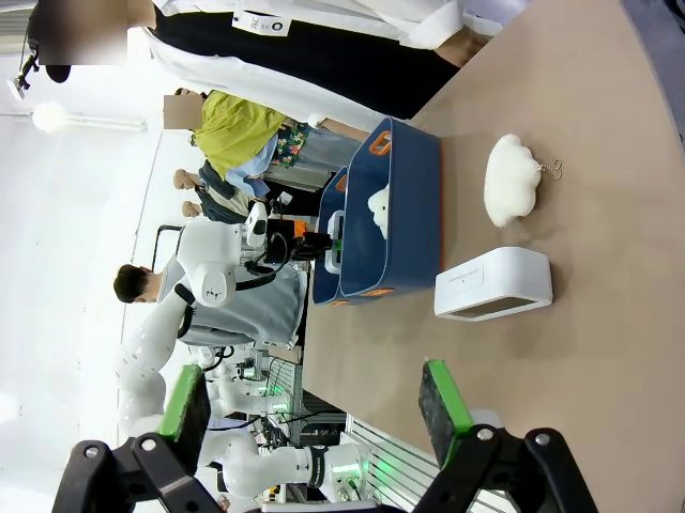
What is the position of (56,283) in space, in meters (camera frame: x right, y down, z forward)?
(-3.435, 0.240, 3.739)

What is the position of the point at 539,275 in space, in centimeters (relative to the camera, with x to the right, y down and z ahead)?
(19.0, 1.1, 34.2)

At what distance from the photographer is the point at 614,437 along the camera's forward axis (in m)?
0.247

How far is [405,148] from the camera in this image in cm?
56.4

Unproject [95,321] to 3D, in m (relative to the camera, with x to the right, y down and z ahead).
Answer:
(-2.896, 0.672, 3.861)

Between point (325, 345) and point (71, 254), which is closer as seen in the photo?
point (325, 345)

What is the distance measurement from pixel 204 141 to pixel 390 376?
188.9 cm

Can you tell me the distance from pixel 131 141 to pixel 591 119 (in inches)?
209.49

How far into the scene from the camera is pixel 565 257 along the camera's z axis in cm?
34.3

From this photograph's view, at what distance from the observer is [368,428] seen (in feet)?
3.423

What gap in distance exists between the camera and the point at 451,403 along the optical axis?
0.108 meters

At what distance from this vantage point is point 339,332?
97.8cm

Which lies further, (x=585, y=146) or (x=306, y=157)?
(x=306, y=157)

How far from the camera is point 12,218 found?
142.13 inches

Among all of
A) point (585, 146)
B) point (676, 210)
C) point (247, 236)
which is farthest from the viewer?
point (247, 236)

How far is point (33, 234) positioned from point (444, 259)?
5.096 meters

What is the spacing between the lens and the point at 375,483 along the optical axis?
0.947m

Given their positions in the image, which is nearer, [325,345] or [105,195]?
[325,345]

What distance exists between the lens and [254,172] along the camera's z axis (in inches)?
88.15

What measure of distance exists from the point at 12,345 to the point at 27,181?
2.109 metres

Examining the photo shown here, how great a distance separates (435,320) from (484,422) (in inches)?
18.73

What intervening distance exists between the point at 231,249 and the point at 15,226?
16.041ft

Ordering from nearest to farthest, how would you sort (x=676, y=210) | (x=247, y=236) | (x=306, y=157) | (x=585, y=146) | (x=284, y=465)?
(x=676, y=210), (x=585, y=146), (x=247, y=236), (x=284, y=465), (x=306, y=157)
